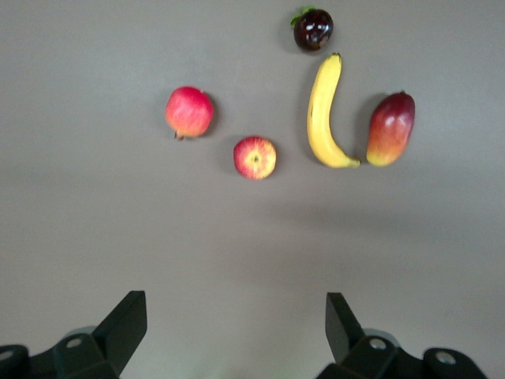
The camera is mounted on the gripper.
wrist view, fingers at the apple @ <255, 154>, up or down?
up
Tell me the sideways offset of the apple @ <255, 154> relative to the end effector. I need it in centimetres. Round it. Use signs: + is right.
1
How far are the gripper fingertips from the long yellow banana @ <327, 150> (centimetres)? Round it.
40
Tell me the sideways offset of the red-yellow fruit @ <391, 121> relative to the end effector. I need it in centimetres. Round it. Use signs: + is right.
23
In the robot's wrist image, does the tool tip move up or down to aim at the red-yellow fruit @ <391, 121>?
up
How far forward along the gripper's pointing direction does the red-yellow fruit @ <391, 121> sit relative to the gripper's fingertips (centimetres)? Round it.
33
